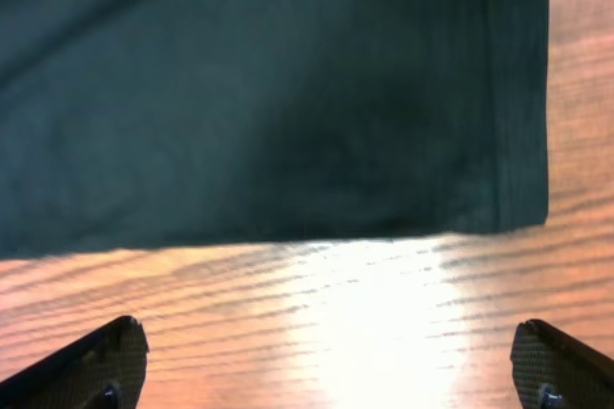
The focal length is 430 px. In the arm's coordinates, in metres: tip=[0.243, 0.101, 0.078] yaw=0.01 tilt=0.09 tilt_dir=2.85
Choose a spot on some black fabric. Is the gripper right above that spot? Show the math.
Black fabric: at (176, 97)
Going straight down, the gripper lands at: (347, 187)
Offset right in the picture ≈ -0.069 m
Offset up in the picture ≈ 0.036 m
Picture right, in the arm's axes = (cos(yaw), sin(yaw)) = (cos(0.01), sin(0.01)) = (1.000, 0.010)
Picture up, in the arm's axes = (-sin(yaw), cos(yaw)) = (-0.010, 1.000)
Move = offset right × picture right + offset up × picture up = -0.069 × (1.000, 0.010) + 0.036 × (-0.010, 1.000) = (-0.069, 0.035) m
New position = tip + move = (0.243, 0.101) + (-0.069, 0.035) = (0.174, 0.136) m
Distance to move = √((-0.069)² + 0.035²) = 0.077 m
Lined up (within 0.02 m)? 0.077 ≥ 0.02, so no
